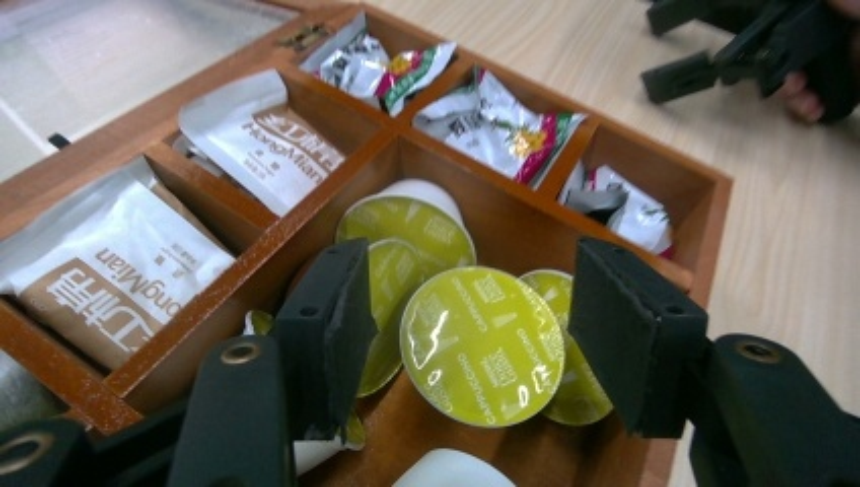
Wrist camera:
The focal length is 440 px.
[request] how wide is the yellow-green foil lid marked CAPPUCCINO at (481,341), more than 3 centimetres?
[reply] Yes
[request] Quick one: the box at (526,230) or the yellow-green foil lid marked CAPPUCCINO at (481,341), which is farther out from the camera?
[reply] The box
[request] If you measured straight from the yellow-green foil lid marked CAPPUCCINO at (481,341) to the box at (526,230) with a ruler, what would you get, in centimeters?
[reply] Approx. 5.2 centimetres
